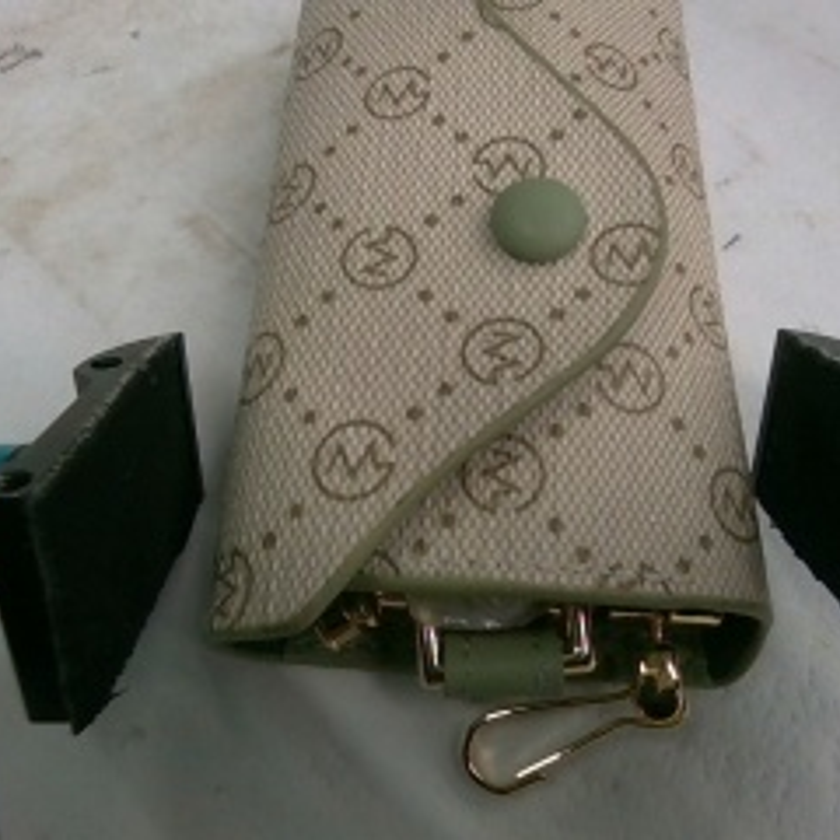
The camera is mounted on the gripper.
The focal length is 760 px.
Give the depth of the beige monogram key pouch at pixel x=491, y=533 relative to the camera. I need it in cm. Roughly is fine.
7 cm
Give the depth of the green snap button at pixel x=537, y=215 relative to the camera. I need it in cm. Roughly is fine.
8 cm
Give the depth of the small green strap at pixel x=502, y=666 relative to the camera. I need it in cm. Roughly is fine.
8 cm
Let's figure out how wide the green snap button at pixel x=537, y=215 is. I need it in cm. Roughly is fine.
1 cm
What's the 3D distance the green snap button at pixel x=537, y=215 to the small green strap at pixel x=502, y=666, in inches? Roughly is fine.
2 in
